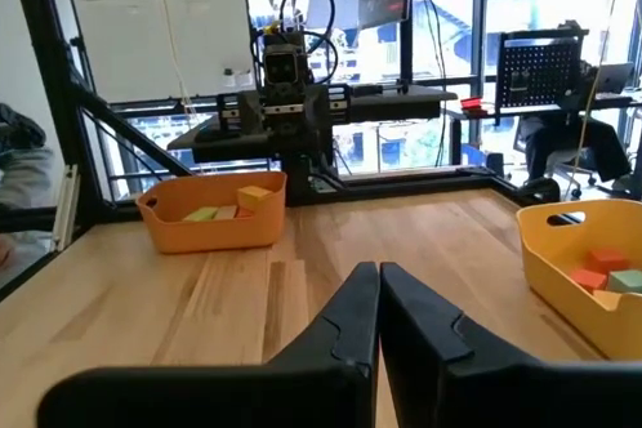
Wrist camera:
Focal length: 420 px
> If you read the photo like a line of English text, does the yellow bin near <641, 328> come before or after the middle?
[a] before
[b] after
[b] after
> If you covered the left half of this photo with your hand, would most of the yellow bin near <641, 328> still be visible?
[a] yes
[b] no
[a] yes
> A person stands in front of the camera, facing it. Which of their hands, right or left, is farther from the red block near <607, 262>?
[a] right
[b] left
[a] right
